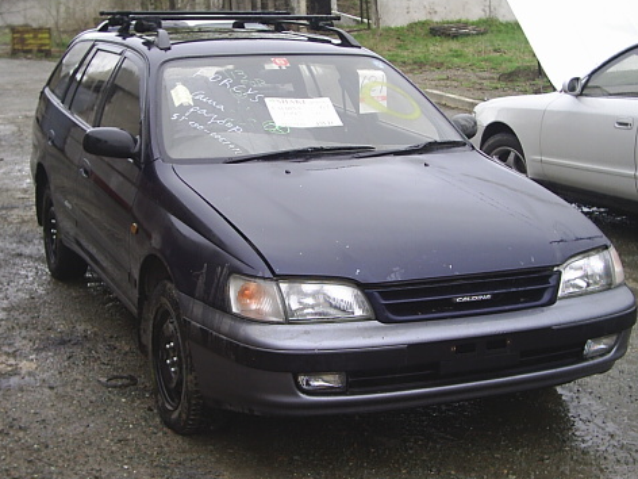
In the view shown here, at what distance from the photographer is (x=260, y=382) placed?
3.75m

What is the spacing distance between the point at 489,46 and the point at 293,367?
23074 mm

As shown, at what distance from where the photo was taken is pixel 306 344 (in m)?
3.68

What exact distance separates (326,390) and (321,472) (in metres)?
0.43

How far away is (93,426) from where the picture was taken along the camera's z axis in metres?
4.47

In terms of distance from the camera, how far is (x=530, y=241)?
410 centimetres

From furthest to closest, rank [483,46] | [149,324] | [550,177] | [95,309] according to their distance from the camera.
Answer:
[483,46]
[550,177]
[95,309]
[149,324]

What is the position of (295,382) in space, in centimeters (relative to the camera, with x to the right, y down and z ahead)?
(-9, 51, 373)

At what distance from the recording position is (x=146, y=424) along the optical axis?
14.7 feet

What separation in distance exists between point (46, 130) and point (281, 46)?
1948 millimetres

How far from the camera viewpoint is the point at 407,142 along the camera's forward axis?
5254 mm

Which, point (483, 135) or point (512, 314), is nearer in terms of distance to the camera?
point (512, 314)

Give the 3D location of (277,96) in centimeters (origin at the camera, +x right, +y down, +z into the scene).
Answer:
(-21, -72, 521)

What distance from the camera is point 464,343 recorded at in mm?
3786

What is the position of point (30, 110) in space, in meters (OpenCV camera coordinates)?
(-5.05, -2.26, 18.16)

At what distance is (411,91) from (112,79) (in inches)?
64.5

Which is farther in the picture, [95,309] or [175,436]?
[95,309]

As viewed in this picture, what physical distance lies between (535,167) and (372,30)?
2361 cm

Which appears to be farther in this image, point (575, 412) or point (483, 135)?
point (483, 135)

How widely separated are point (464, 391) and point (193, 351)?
105 centimetres

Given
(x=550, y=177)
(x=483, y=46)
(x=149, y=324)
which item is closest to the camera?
(x=149, y=324)

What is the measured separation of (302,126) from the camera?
509 centimetres

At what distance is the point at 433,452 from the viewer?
4.18m
